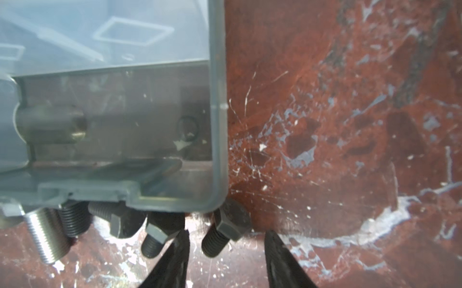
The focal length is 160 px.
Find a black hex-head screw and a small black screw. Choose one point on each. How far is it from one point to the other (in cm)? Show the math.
Black hex-head screw: pixel (231, 216), depth ≈ 9.3 cm
Small black screw: pixel (215, 240), depth ≈ 9.8 cm
Gap in the image plane ≈ 1.8 cm
Depth gap = 9.8 - 9.3 = 0.5 cm
Straight-line distance = sqrt(gap in the image plane^2 + depth gap^2) = sqrt(1.8^2 + 0.5^2) = 1.9 cm
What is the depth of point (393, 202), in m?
0.098
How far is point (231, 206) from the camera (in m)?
0.098
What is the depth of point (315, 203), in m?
0.103
